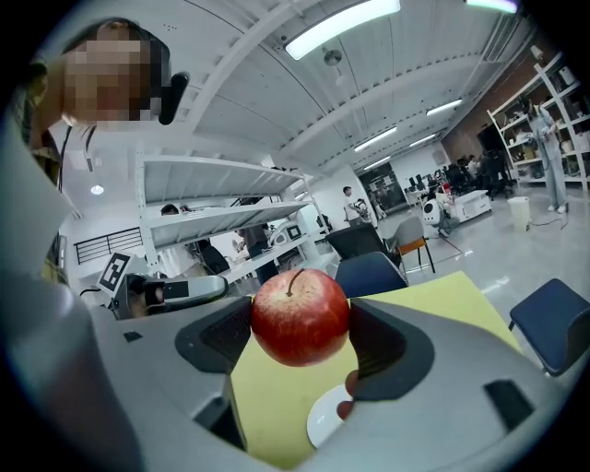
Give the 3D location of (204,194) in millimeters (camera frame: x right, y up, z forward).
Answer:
(-1022, 417, 1328)

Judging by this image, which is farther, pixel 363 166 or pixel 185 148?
pixel 363 166

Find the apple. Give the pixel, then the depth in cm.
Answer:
[300,315], 7.2 cm

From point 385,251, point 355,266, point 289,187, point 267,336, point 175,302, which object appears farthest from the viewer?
point 289,187

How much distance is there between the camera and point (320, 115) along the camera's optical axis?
217.1cm

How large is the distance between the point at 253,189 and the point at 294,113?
1521 millimetres

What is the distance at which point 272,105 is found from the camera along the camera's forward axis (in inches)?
64.06

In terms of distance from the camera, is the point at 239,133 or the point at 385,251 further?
the point at 239,133

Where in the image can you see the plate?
[325,418]

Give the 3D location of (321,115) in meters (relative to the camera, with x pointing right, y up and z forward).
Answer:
(0.441, 2.213, 2.179)

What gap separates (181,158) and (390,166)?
616.4 cm

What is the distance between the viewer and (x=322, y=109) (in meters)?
2.007

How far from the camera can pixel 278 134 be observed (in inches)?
92.10

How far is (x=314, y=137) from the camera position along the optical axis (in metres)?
2.585

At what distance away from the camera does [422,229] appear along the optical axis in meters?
1.229

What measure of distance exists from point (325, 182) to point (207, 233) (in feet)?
16.978

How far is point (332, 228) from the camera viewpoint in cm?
582.1

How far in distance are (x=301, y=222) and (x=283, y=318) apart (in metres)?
2.363

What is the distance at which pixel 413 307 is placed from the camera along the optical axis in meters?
0.328
